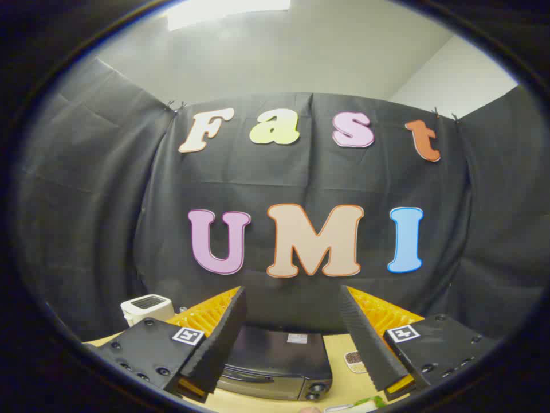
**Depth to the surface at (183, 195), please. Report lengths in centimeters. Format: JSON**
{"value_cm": 83.9}

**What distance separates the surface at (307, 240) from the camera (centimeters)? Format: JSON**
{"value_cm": 70.0}

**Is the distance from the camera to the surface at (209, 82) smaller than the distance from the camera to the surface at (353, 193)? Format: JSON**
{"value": false}

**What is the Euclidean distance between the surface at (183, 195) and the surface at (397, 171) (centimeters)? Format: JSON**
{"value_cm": 100.1}

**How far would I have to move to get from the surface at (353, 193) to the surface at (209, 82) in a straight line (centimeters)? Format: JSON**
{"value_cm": 176.1}

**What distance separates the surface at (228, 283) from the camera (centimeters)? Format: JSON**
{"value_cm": 73.0}

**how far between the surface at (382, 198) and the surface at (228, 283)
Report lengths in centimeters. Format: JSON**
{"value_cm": 77.1}

